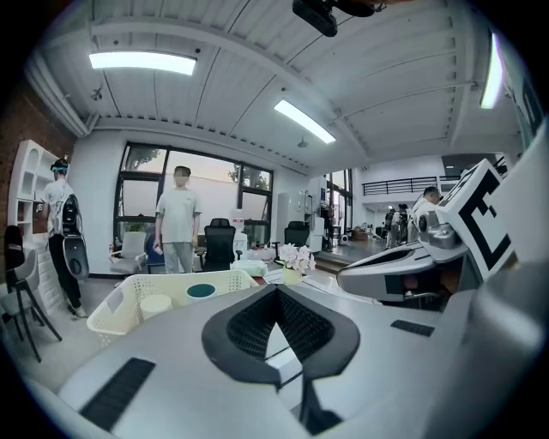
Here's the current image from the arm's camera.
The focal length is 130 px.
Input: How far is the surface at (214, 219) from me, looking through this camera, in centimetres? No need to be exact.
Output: 202 centimetres.
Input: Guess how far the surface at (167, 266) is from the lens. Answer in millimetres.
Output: 1270 millimetres.
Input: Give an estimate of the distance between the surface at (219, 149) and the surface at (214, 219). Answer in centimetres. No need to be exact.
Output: 157 centimetres.
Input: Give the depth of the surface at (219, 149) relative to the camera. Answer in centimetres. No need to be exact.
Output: 242 centimetres.
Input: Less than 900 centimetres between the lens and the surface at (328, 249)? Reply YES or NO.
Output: YES.
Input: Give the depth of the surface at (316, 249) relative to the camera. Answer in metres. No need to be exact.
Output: 3.46 metres.
